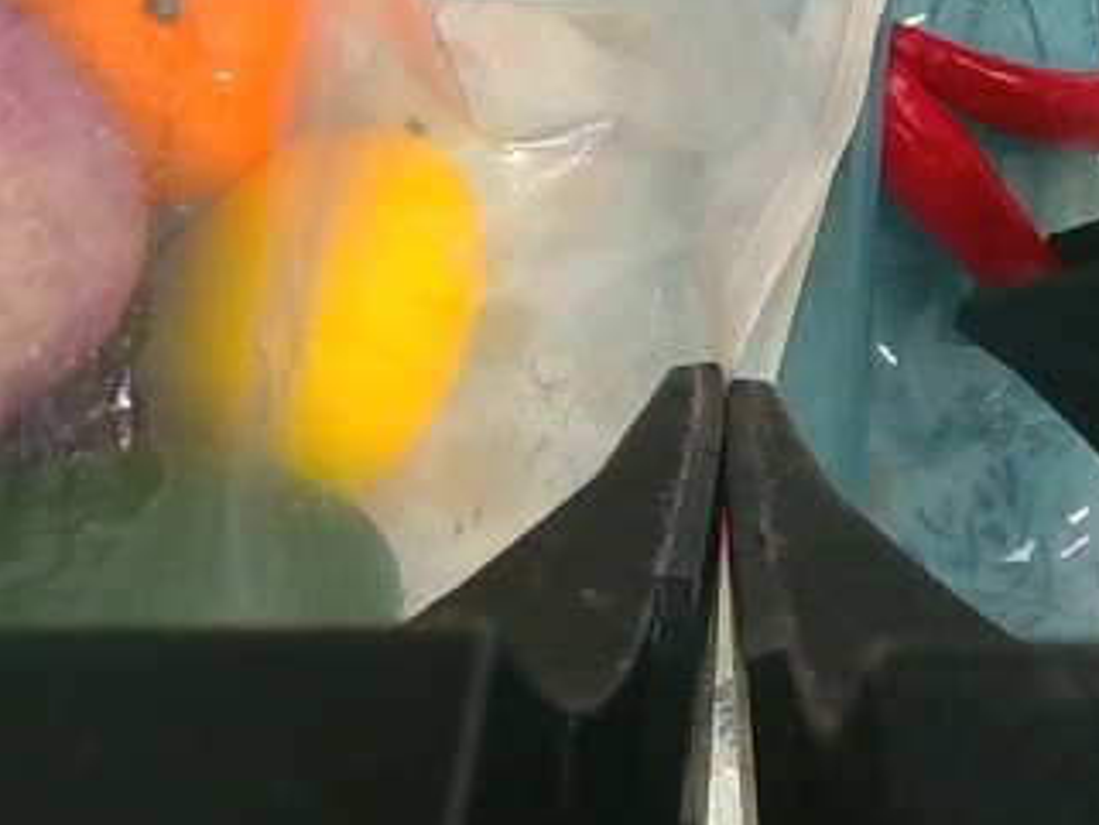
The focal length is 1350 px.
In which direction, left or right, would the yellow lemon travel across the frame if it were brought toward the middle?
Right

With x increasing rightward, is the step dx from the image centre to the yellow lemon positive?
No

